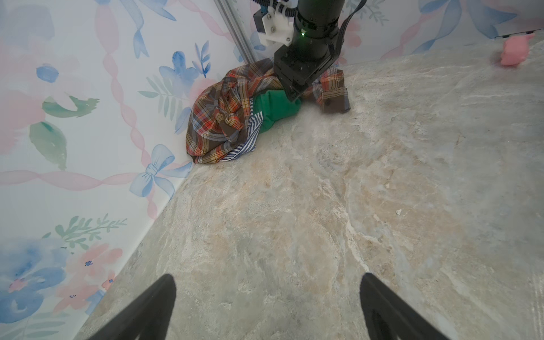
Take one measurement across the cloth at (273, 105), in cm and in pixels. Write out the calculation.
True span ≈ 7.1 cm
Endpoints: (266, 92), (281, 118)
Span in pixels = √((281 − 266)² + (118 − 92)²) = 30 px
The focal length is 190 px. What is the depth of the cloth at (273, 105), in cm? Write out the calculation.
Depth = focal length × true span ÷ span in pixels = 190 × 7.1 ÷ 30 = 45.0 cm
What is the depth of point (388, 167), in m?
0.314
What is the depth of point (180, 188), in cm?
54.5
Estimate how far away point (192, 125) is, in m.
0.527
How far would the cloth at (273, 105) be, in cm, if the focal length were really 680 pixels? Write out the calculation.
Depth = focal length × true span ÷ span in pixels = 680 × 7.1 ÷ 30 = 160.9 cm
